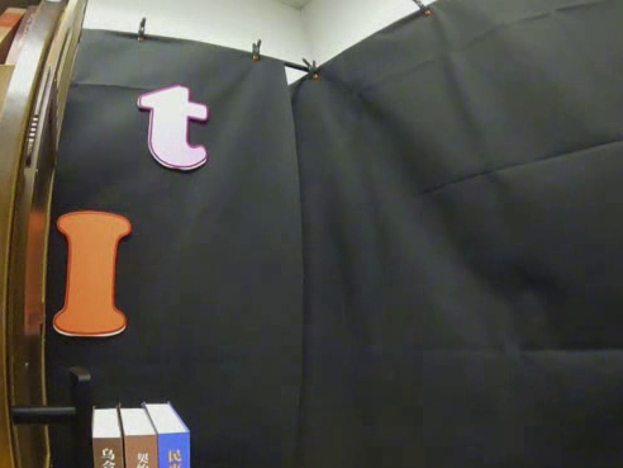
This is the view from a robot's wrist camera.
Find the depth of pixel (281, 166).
About 117.7 cm
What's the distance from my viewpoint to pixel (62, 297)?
About 81.5 cm
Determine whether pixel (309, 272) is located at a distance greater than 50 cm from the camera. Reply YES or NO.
YES
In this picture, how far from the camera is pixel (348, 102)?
About 115.7 cm
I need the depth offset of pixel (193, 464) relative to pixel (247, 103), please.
About -35.8 cm
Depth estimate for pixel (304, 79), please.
About 137.6 cm
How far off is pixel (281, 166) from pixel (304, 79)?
About 46.0 cm
